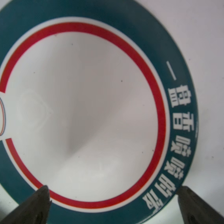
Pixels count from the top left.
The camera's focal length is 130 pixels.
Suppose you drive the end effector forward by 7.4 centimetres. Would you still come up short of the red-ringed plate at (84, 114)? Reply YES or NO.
NO.
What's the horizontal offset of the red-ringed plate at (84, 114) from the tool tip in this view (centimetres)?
Left: 2.2 centimetres.
